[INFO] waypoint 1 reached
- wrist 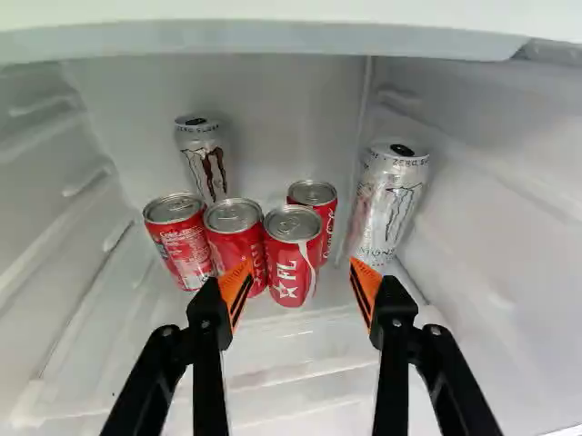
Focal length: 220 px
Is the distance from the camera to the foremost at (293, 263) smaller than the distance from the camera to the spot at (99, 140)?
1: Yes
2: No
1

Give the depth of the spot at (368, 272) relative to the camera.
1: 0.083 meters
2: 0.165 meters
2

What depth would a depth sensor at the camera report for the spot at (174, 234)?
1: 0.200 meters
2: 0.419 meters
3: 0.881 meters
1

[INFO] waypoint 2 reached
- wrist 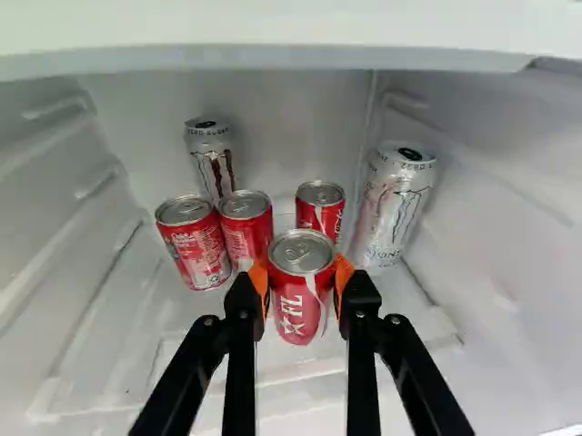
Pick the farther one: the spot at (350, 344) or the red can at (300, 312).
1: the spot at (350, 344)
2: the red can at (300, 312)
2

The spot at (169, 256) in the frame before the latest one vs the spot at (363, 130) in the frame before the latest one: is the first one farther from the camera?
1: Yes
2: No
2

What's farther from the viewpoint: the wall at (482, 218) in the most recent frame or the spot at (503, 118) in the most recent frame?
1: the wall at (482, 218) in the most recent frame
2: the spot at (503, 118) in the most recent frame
1

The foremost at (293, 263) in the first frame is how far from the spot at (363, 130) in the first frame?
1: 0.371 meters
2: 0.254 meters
2

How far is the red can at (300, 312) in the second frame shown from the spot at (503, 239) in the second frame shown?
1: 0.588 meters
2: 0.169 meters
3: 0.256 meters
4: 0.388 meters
2

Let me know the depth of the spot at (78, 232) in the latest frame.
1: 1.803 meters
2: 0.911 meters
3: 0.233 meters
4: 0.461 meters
3

